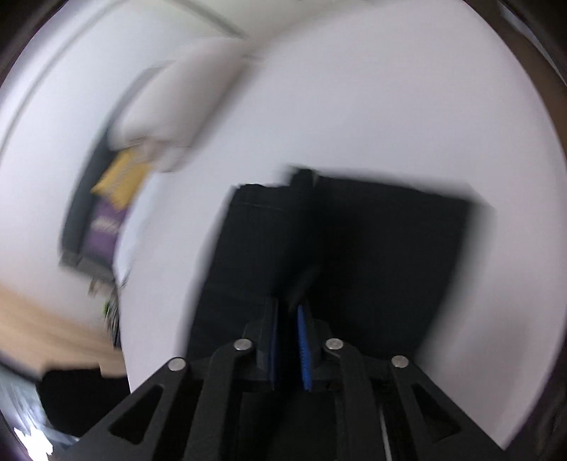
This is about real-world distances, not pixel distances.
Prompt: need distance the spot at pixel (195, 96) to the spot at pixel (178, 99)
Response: Roughly 7.3 cm.

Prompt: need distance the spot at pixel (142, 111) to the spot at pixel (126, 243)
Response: Roughly 92.6 cm.

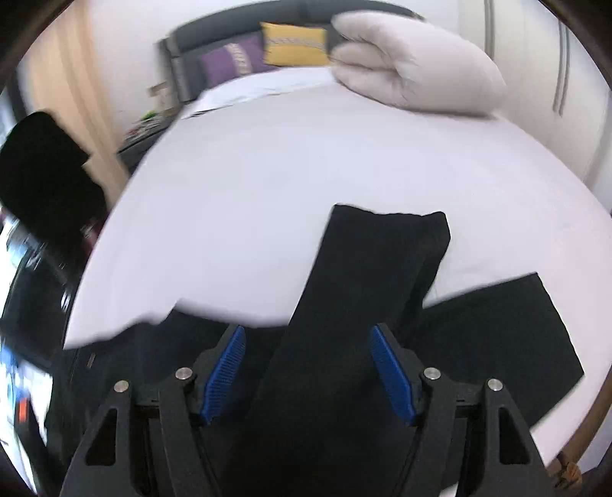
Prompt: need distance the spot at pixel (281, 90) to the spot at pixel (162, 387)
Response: Roughly 142.9 cm.

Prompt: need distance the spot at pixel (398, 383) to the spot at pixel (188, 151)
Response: Roughly 83.3 cm.

